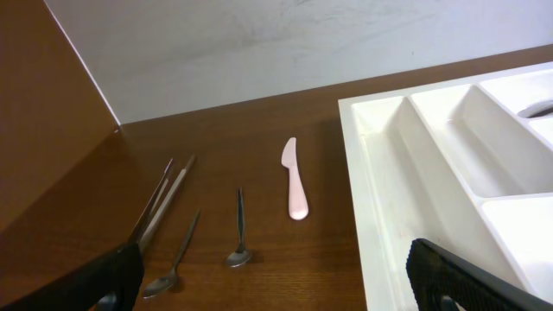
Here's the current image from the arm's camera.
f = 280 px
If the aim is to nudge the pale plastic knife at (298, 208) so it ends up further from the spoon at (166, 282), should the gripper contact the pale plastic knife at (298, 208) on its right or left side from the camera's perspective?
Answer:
Left.
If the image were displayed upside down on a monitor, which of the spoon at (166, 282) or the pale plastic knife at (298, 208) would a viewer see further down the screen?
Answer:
The pale plastic knife.
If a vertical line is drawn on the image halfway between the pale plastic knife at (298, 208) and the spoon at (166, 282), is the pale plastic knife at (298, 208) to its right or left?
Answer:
Right.
